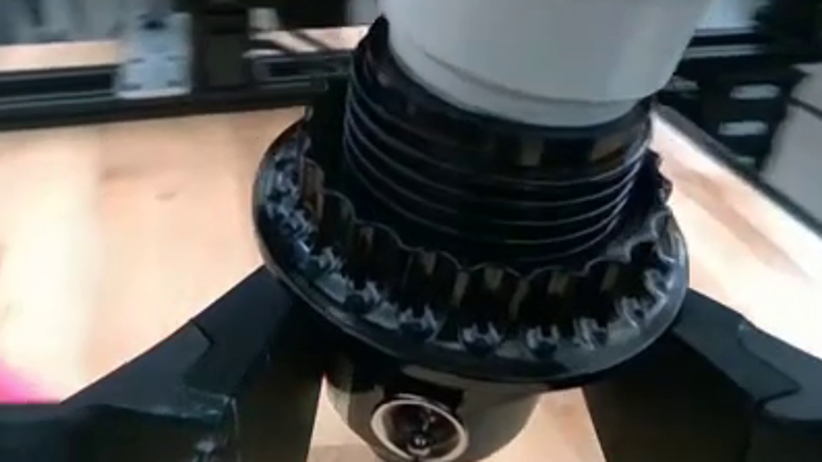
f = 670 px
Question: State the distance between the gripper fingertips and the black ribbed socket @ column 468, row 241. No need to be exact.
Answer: approx. 4 centimetres

